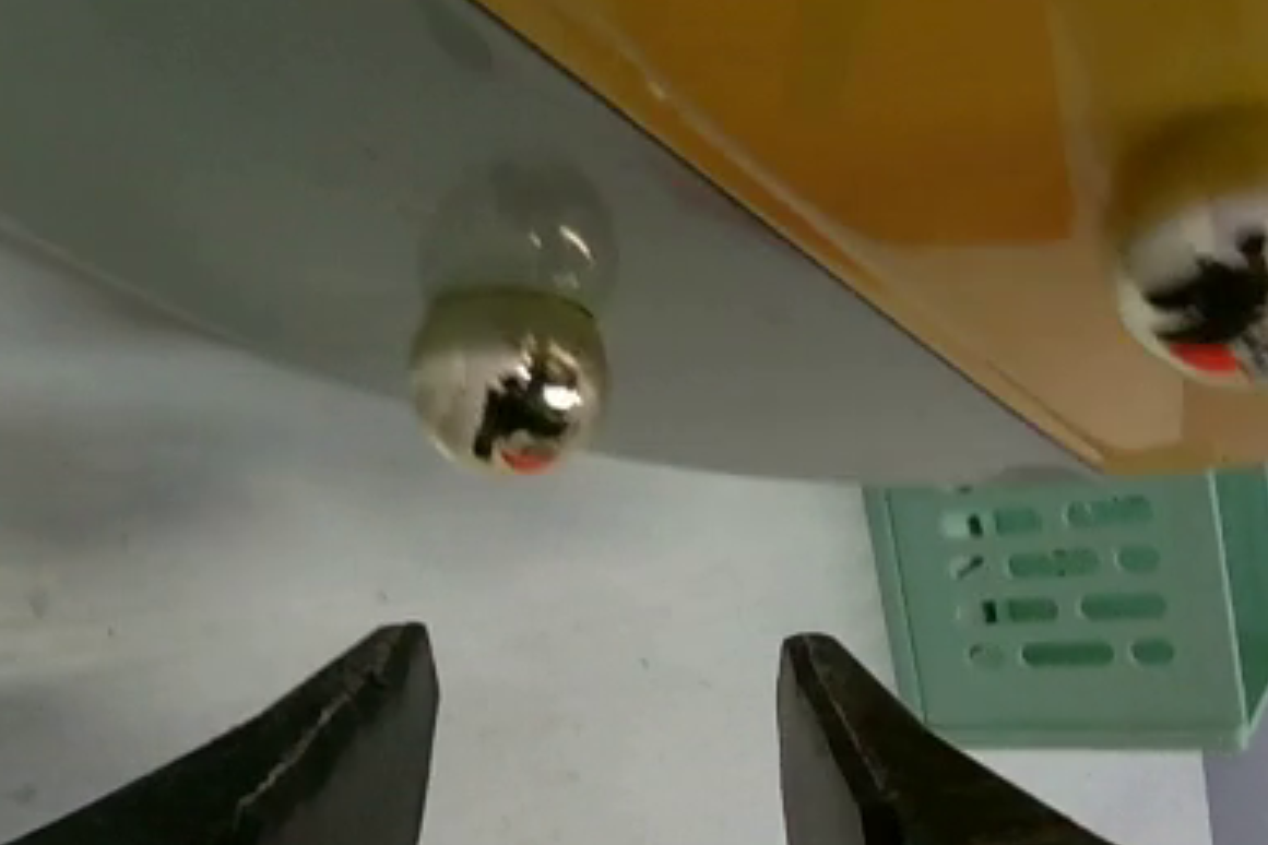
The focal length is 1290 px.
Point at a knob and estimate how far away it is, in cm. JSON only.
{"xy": [1256, 221], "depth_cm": 9.4}
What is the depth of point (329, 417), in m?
0.202
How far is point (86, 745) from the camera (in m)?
0.163
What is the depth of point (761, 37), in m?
0.095
